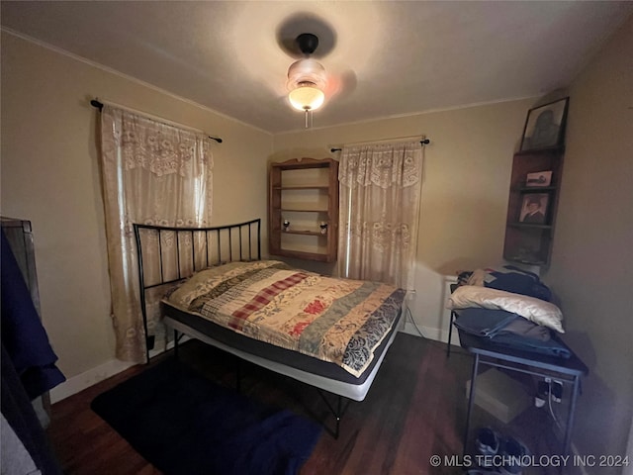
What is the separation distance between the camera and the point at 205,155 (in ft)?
8.04

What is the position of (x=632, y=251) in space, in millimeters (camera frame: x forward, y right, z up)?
(1048, 1357, -62)

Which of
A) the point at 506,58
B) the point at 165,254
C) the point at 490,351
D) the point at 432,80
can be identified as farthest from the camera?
the point at 165,254

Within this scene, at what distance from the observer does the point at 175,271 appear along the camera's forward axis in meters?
2.33

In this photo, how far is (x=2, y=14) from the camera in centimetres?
129

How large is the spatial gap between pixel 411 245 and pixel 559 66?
1.71 m

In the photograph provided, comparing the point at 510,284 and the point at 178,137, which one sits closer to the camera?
the point at 510,284

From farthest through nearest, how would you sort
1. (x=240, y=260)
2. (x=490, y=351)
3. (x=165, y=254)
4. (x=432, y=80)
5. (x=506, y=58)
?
(x=240, y=260) → (x=165, y=254) → (x=432, y=80) → (x=506, y=58) → (x=490, y=351)

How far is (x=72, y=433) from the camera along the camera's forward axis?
1.50 m

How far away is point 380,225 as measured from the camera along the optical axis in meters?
2.75

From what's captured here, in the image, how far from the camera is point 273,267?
261cm

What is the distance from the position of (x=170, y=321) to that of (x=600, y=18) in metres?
3.30

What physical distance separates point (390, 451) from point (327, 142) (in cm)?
297

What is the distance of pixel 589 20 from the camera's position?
48.9 inches

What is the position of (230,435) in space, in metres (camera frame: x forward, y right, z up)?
(1.48, -0.52, -1.20)

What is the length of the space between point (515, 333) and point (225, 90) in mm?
2693

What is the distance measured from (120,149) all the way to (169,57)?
0.78 m

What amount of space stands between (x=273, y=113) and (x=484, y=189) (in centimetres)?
228

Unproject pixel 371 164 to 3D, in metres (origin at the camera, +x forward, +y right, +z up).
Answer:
(2.72, 0.61, 0.81)

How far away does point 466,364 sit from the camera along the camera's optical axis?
2.26 meters

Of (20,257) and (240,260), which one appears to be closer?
(20,257)

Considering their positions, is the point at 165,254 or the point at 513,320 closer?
the point at 513,320

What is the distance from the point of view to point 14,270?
0.75 metres
